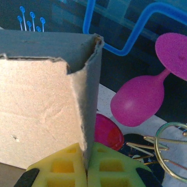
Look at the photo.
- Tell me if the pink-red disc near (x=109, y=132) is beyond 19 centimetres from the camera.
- Yes.
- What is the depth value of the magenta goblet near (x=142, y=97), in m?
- 0.255 metres.
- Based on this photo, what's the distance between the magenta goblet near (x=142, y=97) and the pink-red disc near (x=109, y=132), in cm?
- 12.0 centimetres.
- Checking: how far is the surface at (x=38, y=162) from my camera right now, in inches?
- 2.6 inches.
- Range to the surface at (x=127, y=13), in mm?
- 314 millimetres.
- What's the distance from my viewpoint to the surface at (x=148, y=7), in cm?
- 29.0 centimetres.
